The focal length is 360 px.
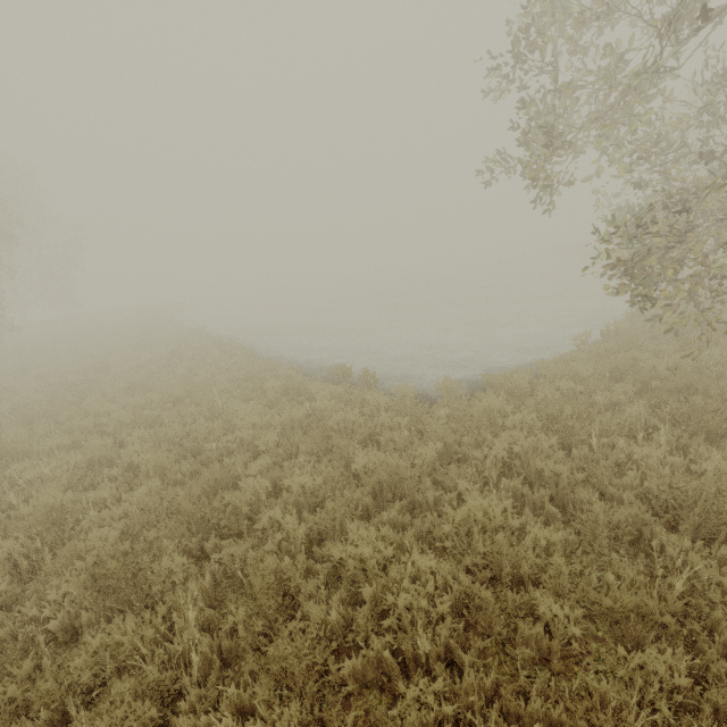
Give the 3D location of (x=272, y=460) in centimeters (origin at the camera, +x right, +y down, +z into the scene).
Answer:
(-154, 163, 611)

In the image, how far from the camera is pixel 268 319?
23.7 meters

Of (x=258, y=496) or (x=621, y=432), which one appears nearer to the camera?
(x=258, y=496)

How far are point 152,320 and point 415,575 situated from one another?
2595 centimetres

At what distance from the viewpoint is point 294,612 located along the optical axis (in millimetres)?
3434

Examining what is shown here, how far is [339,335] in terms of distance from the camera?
16484 mm

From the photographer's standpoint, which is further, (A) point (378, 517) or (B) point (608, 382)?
(B) point (608, 382)

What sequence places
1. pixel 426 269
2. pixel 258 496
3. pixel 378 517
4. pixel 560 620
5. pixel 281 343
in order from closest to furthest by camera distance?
pixel 560 620
pixel 378 517
pixel 258 496
pixel 281 343
pixel 426 269

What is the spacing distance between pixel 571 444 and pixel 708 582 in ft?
7.89

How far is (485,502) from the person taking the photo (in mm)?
3781

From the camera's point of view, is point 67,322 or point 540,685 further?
point 67,322

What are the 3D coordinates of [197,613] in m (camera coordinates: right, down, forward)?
(-1.58, 2.38, 3.45)

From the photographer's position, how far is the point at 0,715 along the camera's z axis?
2.69 m

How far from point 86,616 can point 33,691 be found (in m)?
0.76

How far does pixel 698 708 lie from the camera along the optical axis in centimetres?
249

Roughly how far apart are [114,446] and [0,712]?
5035mm

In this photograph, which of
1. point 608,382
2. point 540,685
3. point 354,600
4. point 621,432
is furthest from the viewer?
point 608,382

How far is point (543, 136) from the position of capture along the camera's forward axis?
269 inches

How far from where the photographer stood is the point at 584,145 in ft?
22.6

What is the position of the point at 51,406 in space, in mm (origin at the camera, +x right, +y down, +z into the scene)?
(-7895, 1078, 9203)

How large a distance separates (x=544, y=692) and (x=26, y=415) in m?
11.7

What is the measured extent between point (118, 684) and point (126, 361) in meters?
13.2

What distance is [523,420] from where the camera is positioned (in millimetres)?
5934
